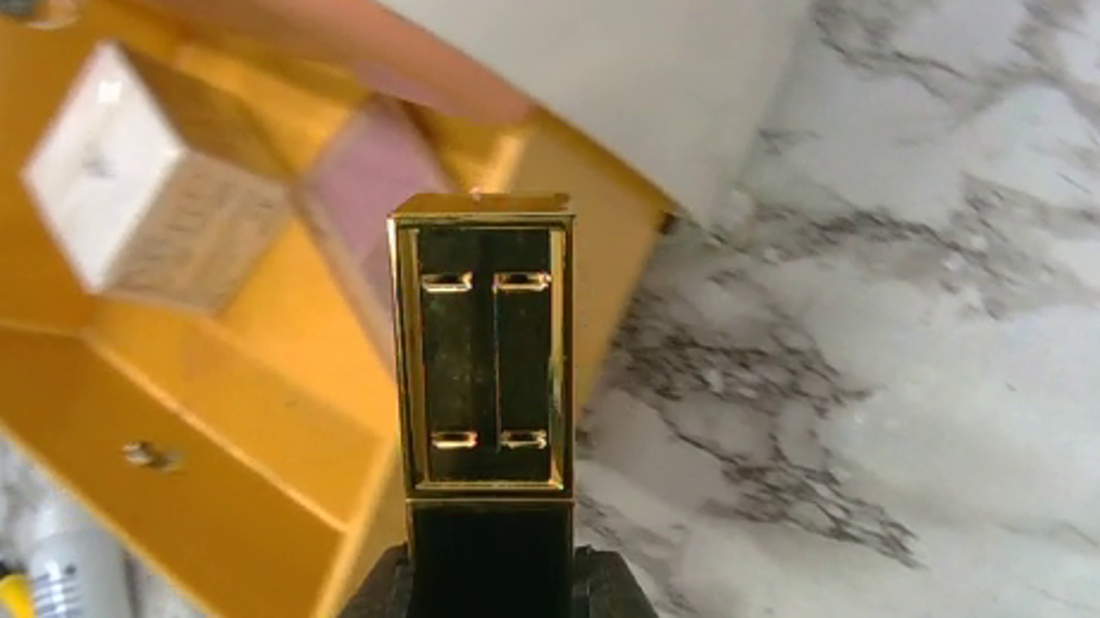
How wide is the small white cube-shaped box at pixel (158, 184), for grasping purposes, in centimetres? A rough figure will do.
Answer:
7 centimetres, roughly.
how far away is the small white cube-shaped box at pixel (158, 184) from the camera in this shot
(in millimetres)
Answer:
I'd estimate 265 millimetres.
